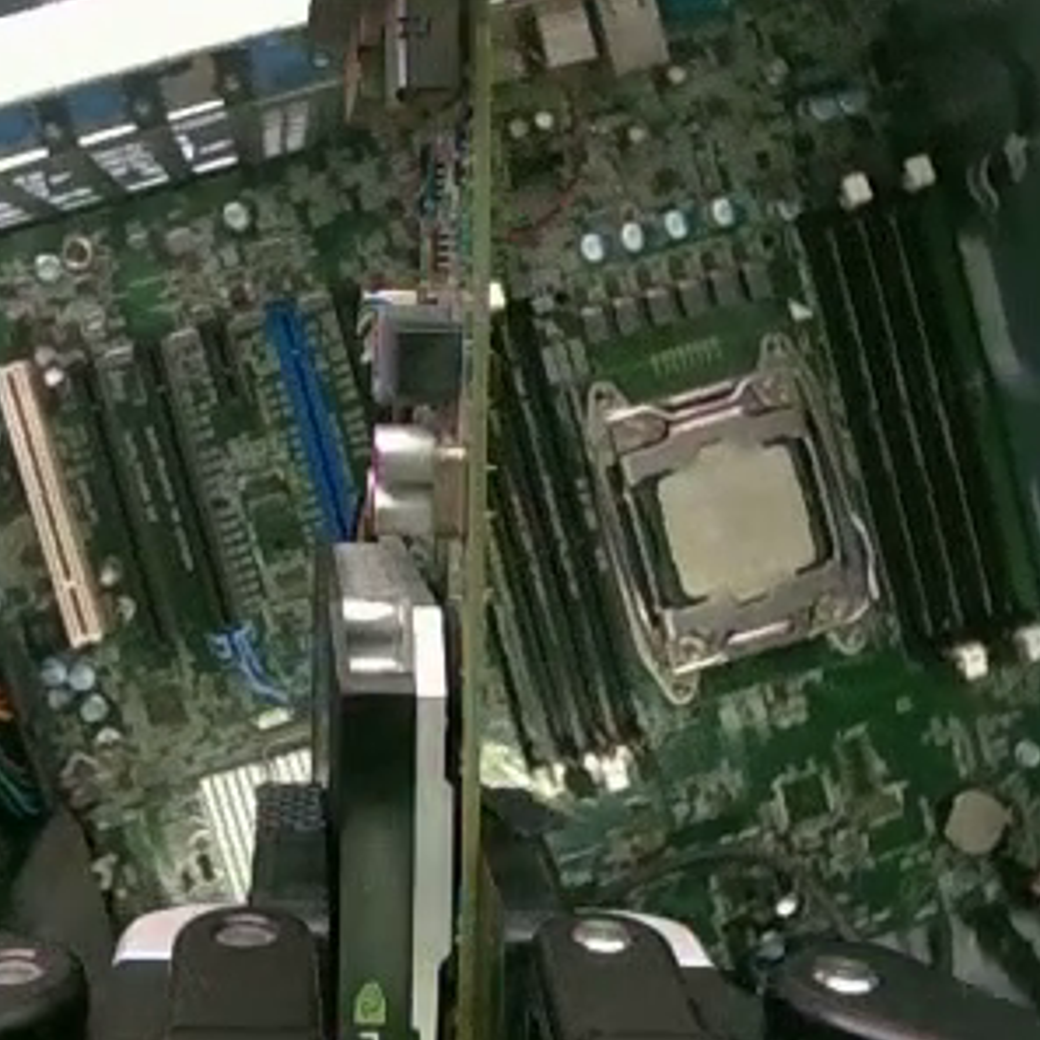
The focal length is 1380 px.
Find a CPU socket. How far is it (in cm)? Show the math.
Location: (723, 495)
Endpoints: (697, 392), (767, 649)
Apparent size = sqrt((767 - 697)**2 + (649 - 392)**2) = 266 px
Real size ~ 8.2 cm
Distance = focal length * real size / apparent size = 1380 * 8.2 / 266 = 42.5 cm
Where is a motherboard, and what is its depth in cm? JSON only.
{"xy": [775, 695], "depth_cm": 42.8}
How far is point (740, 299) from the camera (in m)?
0.422
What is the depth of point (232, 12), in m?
0.266
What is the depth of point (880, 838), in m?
0.432
